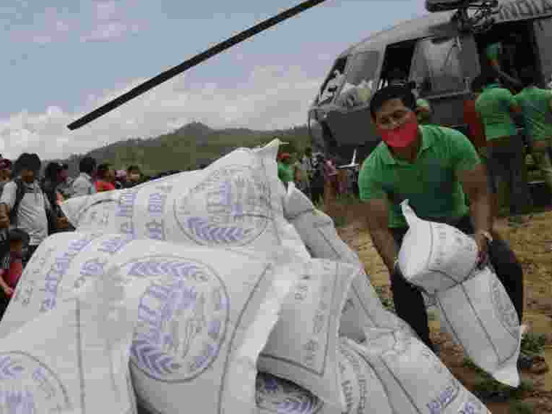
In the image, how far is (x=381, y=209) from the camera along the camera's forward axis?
2.92m

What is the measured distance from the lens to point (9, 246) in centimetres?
440

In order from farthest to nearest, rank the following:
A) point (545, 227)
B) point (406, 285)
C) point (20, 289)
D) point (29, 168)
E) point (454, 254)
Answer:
1. point (545, 227)
2. point (29, 168)
3. point (406, 285)
4. point (454, 254)
5. point (20, 289)

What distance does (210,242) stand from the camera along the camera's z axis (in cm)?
202

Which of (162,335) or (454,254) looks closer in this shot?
(162,335)

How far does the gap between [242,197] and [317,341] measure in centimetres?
57

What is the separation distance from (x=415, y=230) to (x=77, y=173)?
18.7ft

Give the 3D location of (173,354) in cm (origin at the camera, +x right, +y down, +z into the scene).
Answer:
(-24, 34, 152)

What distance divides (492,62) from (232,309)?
6949 millimetres

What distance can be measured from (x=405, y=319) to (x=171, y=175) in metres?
1.34

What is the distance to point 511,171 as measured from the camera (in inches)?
276

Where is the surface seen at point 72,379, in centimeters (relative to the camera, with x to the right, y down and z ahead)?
(-43, 37, 138)

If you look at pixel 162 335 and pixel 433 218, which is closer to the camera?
pixel 162 335

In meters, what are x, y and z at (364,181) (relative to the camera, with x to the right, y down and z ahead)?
(0.40, -0.12, 2.99)

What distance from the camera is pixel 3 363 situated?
1387 mm

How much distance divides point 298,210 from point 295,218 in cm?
4

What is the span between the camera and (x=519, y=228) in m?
6.24

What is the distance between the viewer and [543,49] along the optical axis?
7.77 m

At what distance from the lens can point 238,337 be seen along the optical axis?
1.57 meters

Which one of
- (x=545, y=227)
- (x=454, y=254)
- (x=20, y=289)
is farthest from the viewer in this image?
(x=545, y=227)

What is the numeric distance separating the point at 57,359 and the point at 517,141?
6127 mm

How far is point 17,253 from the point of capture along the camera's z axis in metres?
4.42
